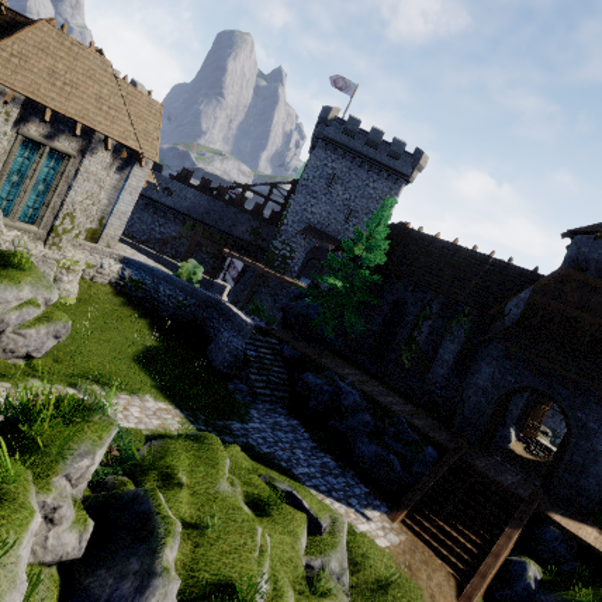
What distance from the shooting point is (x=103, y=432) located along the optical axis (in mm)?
9890

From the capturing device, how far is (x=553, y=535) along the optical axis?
1624 centimetres

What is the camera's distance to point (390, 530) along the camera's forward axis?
15154 millimetres

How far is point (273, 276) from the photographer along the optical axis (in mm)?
42697

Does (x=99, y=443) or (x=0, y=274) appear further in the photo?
(x=0, y=274)

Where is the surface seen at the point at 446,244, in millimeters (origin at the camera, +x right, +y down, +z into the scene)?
(9182, -3684, 27638)

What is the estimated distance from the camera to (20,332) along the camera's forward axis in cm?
1437

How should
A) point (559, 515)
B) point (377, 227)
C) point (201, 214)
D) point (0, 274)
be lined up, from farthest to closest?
1. point (201, 214)
2. point (377, 227)
3. point (559, 515)
4. point (0, 274)

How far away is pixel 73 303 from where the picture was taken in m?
22.0

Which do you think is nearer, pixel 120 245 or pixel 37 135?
pixel 37 135

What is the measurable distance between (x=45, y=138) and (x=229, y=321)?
11411mm

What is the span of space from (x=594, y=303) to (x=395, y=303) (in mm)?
11395

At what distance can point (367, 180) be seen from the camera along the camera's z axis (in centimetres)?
4451

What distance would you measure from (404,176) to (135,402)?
120 ft

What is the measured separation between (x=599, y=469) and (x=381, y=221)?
605 inches

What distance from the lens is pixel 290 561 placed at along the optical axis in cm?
1150

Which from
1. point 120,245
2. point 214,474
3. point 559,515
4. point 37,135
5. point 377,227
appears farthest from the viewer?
point 120,245

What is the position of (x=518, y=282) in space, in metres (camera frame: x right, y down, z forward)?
(12.00, -1.14, 24.25)

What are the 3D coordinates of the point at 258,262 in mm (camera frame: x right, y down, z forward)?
(-4222, -4104, 45231)

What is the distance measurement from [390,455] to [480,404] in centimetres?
569

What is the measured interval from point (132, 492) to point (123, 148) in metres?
16.5

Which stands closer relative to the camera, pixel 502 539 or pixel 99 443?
pixel 99 443

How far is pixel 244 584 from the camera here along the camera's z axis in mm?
9690
